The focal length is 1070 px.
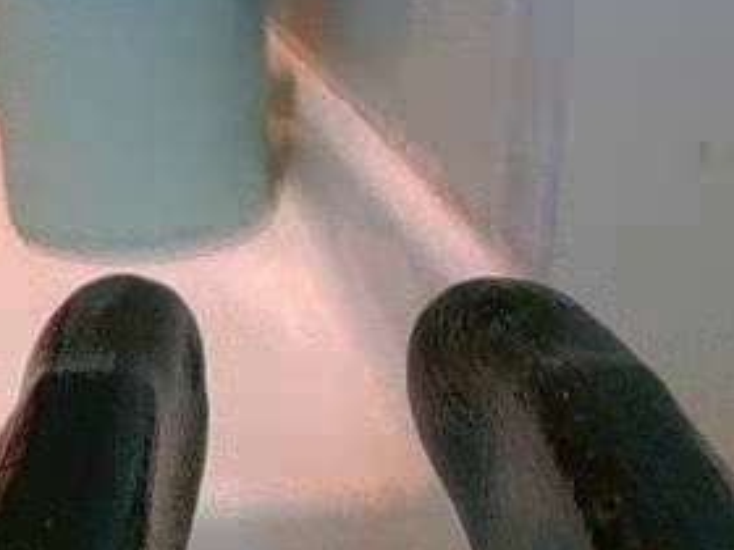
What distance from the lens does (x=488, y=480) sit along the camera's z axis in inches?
3.50

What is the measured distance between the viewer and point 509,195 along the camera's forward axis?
17.7cm

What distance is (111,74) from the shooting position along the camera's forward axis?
27.0cm

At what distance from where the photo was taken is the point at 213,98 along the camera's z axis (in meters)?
0.28

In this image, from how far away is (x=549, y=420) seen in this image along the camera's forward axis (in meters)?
0.08

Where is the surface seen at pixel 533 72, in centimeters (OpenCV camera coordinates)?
(2.5, -3.2, 16.6)

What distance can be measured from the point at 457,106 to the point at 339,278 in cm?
6.9

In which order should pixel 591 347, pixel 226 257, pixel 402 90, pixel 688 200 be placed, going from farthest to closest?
pixel 226 257 → pixel 402 90 → pixel 688 200 → pixel 591 347

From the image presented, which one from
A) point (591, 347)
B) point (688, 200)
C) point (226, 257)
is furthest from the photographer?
point (226, 257)

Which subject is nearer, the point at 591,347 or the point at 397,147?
the point at 591,347

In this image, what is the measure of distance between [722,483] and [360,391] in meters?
0.14

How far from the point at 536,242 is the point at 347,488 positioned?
0.174 feet

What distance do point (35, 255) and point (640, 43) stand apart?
0.18 meters

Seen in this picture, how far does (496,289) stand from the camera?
101 mm

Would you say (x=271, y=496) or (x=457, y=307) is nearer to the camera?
(x=457, y=307)

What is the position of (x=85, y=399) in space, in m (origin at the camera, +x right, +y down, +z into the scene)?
(-0.020, 0.009, 0.073)

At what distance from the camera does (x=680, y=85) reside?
0.17 meters

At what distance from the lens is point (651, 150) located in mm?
171

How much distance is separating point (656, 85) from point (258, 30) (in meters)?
0.15

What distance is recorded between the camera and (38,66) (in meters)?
0.27

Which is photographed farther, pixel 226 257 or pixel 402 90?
pixel 226 257

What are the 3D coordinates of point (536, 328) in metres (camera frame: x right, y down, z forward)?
(0.014, 0.004, 0.090)

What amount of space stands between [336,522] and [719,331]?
0.241 feet
